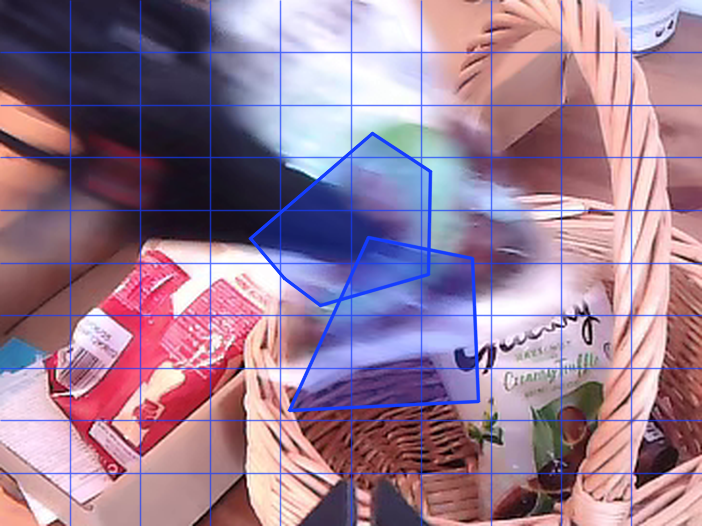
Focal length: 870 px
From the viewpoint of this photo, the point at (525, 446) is 15.2 inches away.
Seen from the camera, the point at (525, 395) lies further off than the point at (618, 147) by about 5.7 inches.
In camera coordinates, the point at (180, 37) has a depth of 10.1 inches.
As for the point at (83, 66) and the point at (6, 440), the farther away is the point at (6, 440).
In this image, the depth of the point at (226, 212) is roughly 10.4 inches.
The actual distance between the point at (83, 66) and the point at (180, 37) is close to 1.1 inches.
